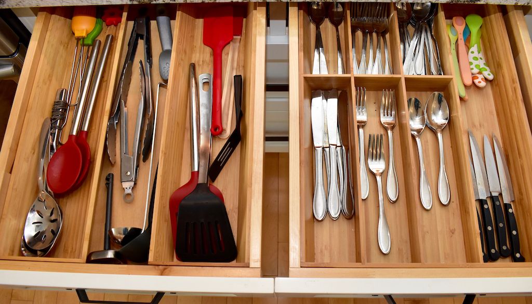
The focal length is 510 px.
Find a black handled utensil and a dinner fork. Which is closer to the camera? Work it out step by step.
Black handled utensil: pixel (204, 203), depth ≈ 80.9 cm
Dinner fork: pixel (378, 171), depth ≈ 90.2 cm
Compare the depths: 80.9 < 90.2
Closer: black handled utensil
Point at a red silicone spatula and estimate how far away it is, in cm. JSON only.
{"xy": [193, 159], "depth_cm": 87.1}
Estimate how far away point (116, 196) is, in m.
0.91
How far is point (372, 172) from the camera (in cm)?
91.1
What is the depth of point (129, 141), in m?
0.93
